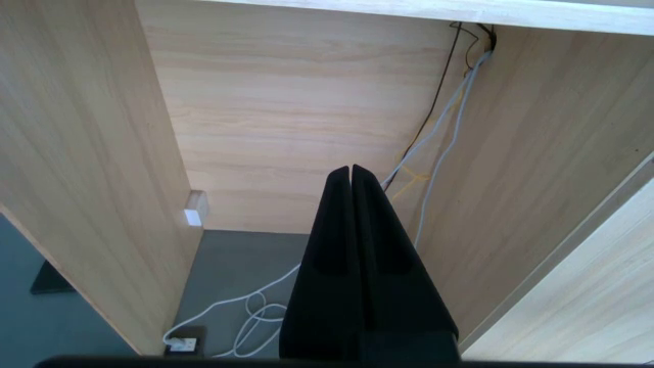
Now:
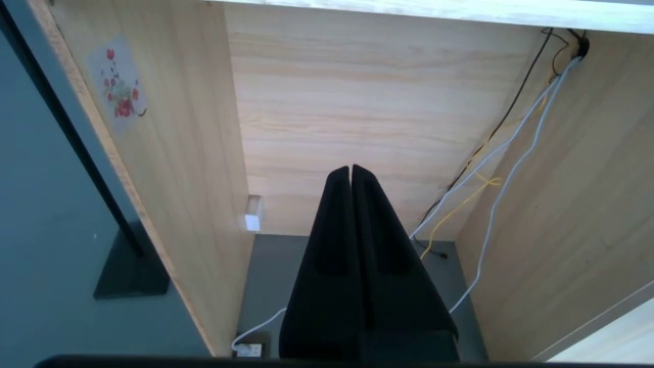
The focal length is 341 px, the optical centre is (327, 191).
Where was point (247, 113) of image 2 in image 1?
[176, 108]
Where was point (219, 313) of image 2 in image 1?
[140, 304]
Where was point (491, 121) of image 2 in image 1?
[419, 116]
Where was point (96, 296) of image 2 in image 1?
[33, 292]
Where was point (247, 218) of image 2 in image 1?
[188, 213]
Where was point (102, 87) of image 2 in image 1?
out of view
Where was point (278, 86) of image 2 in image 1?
[201, 80]
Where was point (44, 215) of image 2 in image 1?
out of view
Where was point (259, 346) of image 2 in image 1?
[193, 340]
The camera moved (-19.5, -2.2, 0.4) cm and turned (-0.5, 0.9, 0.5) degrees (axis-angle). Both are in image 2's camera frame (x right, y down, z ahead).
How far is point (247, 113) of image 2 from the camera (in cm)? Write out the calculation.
Same point in image 1: (176, 108)
Lens distortion: small
With the camera's turn undone = (176, 108) rotated by (0.5, -0.9, -0.5) degrees = (168, 106)
Disparity in x = 168 - 247 = -79 px
Pixels from centre = 168 - 327 = -159 px
Depth = (focal length · move right - pixels from centre · move ahead) / disparity = (341 · (-19.5) - (-159) · 0.4) / (-79) = (-6649.5 - (-63.6)) / (-79) = -6585.9 / (-79) = 83.4 cm
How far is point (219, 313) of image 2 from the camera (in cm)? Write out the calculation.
Same point in image 1: (140, 304)
Lens distortion: small
With the camera's turn undone = (140, 304) rotated by (0.5, -0.9, -0.5) degrees = (135, 303)
Disparity in x = 135 - 219 = -84 px
Pixels from centre = 135 - 327 = -192 px
Depth = (focal length · move right - pixels from centre · move ahead) / disparity = (341 · (-19.5) - (-192) · 0.4) / (-84) = (-6649.5 - (-76.8)) / (-84) = -6572.7 / (-84) = 78.2 cm
